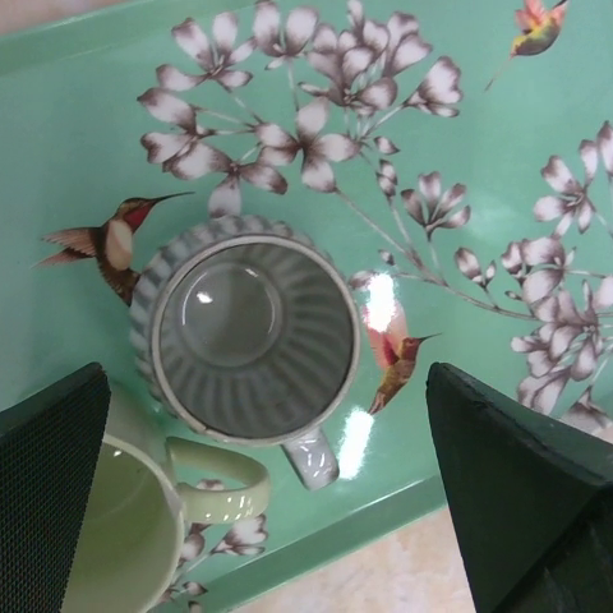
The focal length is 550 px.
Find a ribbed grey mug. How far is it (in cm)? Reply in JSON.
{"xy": [244, 326], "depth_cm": 29.1}
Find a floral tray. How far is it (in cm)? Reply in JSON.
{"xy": [447, 133], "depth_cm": 30.9}
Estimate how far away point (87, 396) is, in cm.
13.1
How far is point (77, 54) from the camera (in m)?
0.260
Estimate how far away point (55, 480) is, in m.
0.112
